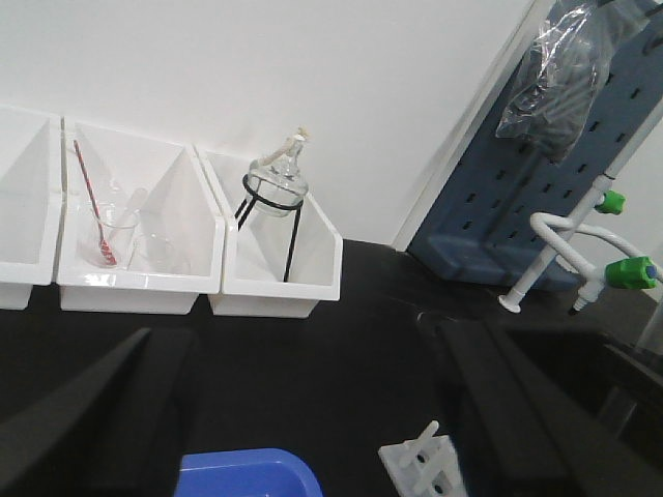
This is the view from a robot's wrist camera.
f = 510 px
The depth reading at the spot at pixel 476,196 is 92.9 centimetres.
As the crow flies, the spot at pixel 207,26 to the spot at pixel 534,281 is 68.9 centimetres.
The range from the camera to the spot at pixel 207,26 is 60.8 centimetres.
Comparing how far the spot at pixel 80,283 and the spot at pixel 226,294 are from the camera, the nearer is the spot at pixel 80,283.
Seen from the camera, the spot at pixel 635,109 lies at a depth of 95.8 centimetres.
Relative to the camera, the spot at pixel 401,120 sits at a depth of 80.3 centimetres.
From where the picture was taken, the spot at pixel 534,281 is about 91.9 centimetres away.
